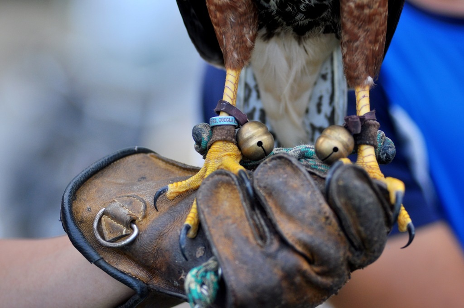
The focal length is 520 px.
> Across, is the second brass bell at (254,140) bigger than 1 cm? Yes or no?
yes
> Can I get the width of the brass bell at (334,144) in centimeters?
2.0 cm
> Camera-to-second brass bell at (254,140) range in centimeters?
27.5 cm
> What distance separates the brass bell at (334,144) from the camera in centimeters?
26.0 cm
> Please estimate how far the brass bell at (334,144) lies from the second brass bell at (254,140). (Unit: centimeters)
4.2 cm
